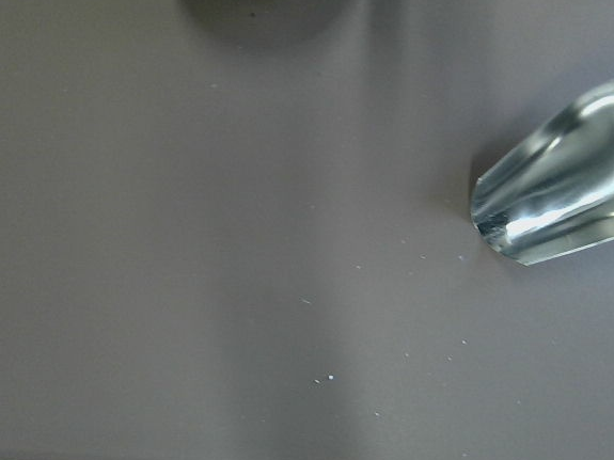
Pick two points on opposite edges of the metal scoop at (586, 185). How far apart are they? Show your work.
Real size ≈ 9.5 cm
Edge pixels: (563, 110), (604, 241)
Size in pixels = √((604 − 563)² + (241 − 110)²) = 137 px
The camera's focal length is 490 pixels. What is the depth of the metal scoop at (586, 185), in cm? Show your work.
Distance from the camera = focal length × real size ÷ size in pixels = 490 × 9.5 ÷ 137 = 34.0 cm
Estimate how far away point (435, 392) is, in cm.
37.2
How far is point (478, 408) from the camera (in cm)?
37.1
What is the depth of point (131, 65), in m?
0.37
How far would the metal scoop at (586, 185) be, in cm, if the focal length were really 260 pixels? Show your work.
Distance from the camera = focal length × real size ÷ size in pixels = 260 × 9.5 ÷ 137 = 18.0 cm
